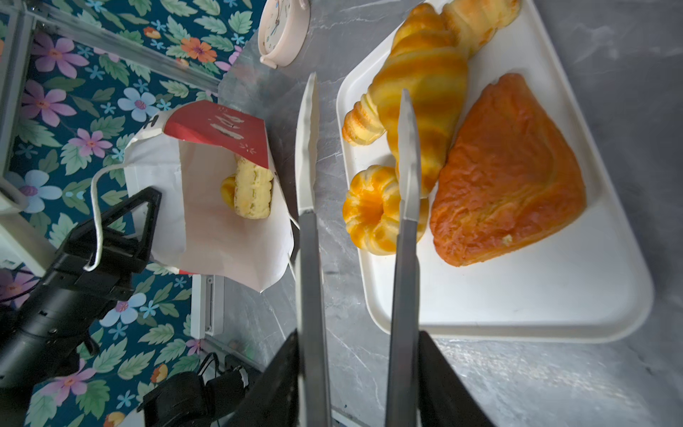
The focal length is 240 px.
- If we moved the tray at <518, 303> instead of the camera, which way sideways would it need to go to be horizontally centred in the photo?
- left
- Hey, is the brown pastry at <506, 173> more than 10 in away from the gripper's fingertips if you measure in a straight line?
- no
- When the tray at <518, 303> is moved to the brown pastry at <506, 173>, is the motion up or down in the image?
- up
